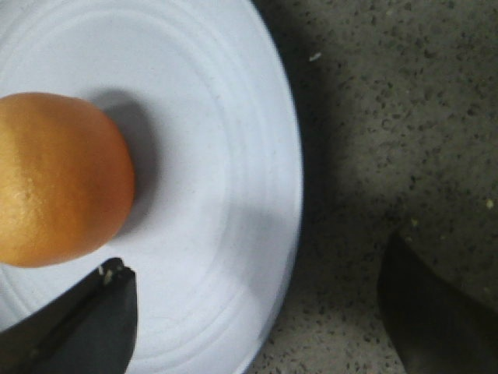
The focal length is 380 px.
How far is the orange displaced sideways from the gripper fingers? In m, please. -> Left 0.068 m.
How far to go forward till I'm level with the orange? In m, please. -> 0.033 m.
